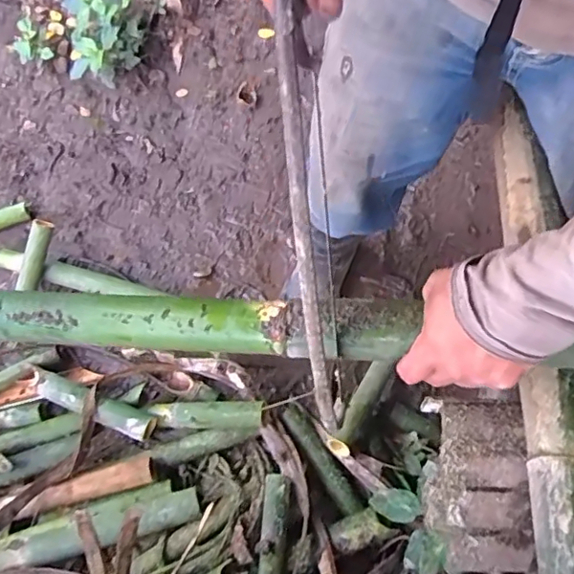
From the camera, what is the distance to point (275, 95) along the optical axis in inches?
50.97

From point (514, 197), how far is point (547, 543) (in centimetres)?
33.2

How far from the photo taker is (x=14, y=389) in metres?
1.030

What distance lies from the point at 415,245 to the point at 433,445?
419 mm

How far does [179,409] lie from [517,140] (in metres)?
0.682

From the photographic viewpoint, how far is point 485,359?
17.10 inches

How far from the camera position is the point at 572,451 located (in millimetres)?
452

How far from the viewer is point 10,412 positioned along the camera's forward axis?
99.6cm

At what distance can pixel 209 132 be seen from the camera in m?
1.278

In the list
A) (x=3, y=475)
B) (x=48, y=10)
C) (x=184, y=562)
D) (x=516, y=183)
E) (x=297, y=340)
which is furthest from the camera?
(x=48, y=10)

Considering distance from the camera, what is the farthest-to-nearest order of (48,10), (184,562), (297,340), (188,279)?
(48,10) > (188,279) > (184,562) > (297,340)

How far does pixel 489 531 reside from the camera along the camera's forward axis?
18.90 inches

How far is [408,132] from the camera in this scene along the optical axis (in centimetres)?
59.4

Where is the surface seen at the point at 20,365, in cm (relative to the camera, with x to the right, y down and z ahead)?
(-47.9, 14.2, 102.1)

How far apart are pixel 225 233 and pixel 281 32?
2.949 feet

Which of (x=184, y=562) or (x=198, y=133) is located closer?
(x=184, y=562)

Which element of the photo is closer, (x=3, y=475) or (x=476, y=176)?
(x=3, y=475)

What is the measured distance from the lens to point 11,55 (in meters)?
1.263

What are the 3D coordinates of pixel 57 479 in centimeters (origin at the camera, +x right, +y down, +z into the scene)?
(-36.8, 31.0, 91.3)

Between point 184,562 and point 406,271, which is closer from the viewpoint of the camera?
point 184,562

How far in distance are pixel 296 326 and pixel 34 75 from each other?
1.067m

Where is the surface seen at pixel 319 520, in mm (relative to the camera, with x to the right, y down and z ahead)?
(50, 368, 895)

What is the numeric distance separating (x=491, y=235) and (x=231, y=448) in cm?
69.2
